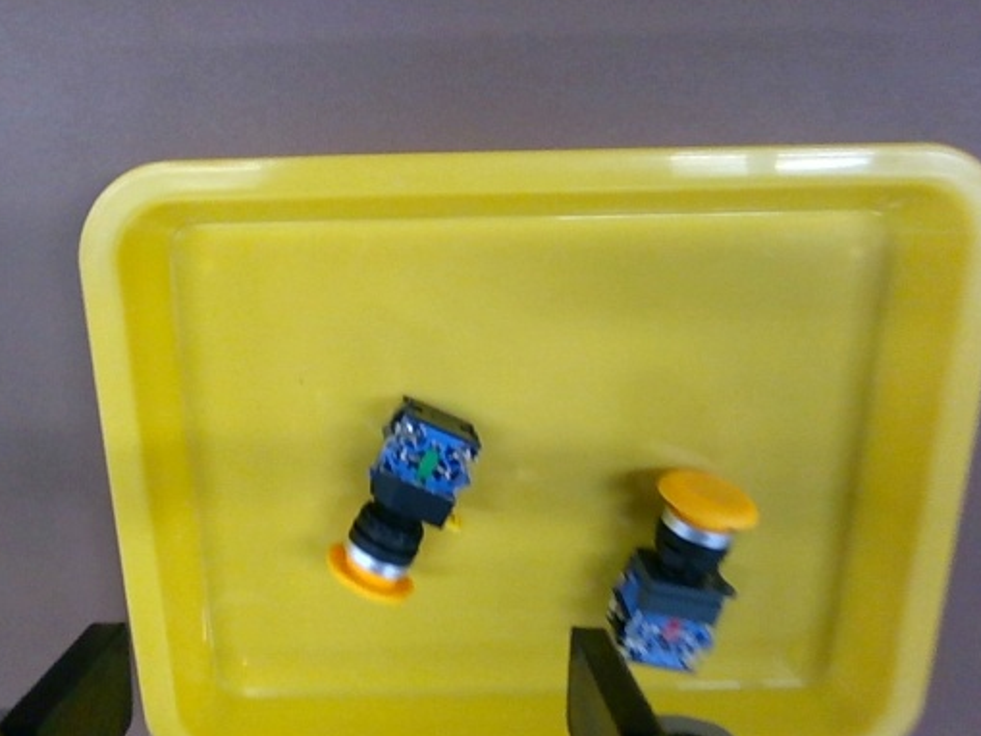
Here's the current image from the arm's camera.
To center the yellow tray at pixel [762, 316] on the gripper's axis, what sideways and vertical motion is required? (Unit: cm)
To line the gripper up with the yellow tray at pixel [762, 316] in its own frame, it should move 15.7 cm right and 6.6 cm up.
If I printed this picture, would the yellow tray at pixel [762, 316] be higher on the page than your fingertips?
Yes.
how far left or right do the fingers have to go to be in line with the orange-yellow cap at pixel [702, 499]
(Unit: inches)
Best guess: 5.2 in right.
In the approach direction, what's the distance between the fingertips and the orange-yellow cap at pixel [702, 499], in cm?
I'd say 13.3 cm.
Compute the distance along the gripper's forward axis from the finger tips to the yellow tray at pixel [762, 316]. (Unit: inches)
Around 5.7 in to go.
